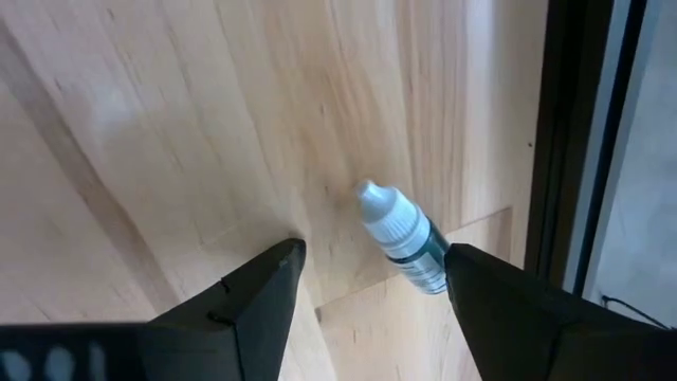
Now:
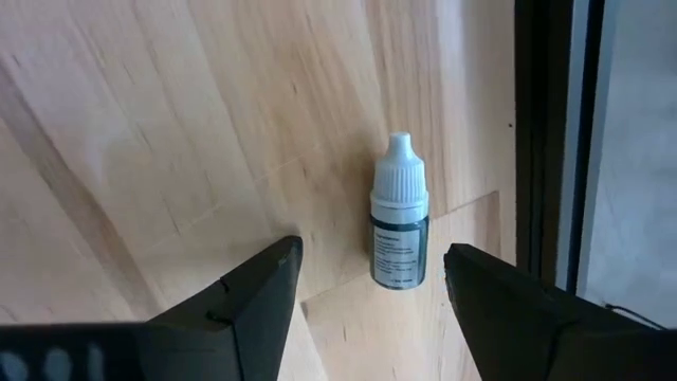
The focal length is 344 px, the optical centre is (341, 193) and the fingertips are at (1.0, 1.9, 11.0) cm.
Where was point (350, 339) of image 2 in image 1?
[359, 341]
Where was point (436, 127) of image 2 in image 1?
[457, 146]
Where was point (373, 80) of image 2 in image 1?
[399, 102]
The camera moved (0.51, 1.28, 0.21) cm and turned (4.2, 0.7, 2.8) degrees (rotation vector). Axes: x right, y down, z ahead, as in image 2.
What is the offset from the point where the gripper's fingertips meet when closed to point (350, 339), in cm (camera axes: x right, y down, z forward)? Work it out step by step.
Match in image 1: (359, 341)
Lens distortion: small
Corrected for the turn = (359, 341) rotated by (-4.2, -0.7, -2.8) degrees = (363, 371)
Disparity in y = 371 - 339 = 32 px
Pixels from centre = 371 - 193 = 178 px
Depth = (focal length * move down - pixels from centre * move ahead) / disparity = (344 * 1.28 - 178 * 0.21) / 32 = (440.32 - 37.38) / 32 = 402.94 / 32 = 12.6 cm
Right of the camera = (x - centre x) * depth / focal length = (350 - 341) * 12.6 / 344 = 0.3 cm
Down from the camera = (y - centre y) * depth / focal length = (339 - 193) * 12.6 / 344 = 5.3 cm
From the fingertips = (right, down, depth) - fingertips = (0.3, 5.3, 12.6) - (1.0, 1.9, 11.0) = (-0.7, 3.4, 1.6) cm
Would closing now pinch that exact spot? no
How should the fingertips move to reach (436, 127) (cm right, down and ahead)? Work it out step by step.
Match in image 1: (457, 146)
Lens distortion: small
Corrected for the turn = (457, 146) rotated by (-4.2, -0.7, -2.8) degrees = (450, 166)
Disparity in y = 166 - 127 = 39 px
Pixels from centre = 166 - 193 = -27 px
Depth = (focal length * move down - pixels from centre * move ahead) / disparity = (344 * 1.28 - (-27) * 0.21) / 39 = (440.32 - (-5.67)) / 39 = 445.99 / 39 = 11.4 cm
Right of the camera = (x - centre x) * depth / focal length = (436 - 341) * 11.4 / 344 = 3.1 cm
Down from the camera = (y - centre y) * depth / focal length = (127 - 193) * 11.4 / 344 = -2.2 cm
From the fingertips = (right, down, depth) - fingertips = (3.1, -2.2, 11.4) - (1.0, 1.9, 11.0) = (2.1, -4.1, 0.4) cm
Would closing now pinch that exact spot? no
